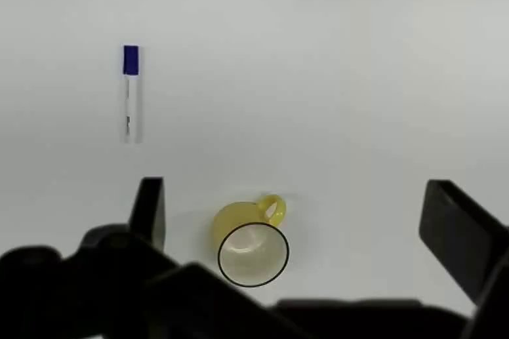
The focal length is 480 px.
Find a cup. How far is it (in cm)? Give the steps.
Position in the image: (248, 238)
Edges: (247, 202), (253, 286)
Span in the image = √((253 - 247)² + (286 - 202)²) = 84 px
Physical span ≈ 11.6 cm
Depth = focal length × physical span / span in the image = 480 × 11.6 / 84 = 66.3 cm
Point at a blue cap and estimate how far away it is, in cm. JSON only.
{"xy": [132, 50], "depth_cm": 62.0}
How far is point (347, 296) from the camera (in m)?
0.774
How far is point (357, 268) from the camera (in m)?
0.762
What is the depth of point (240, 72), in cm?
65.3
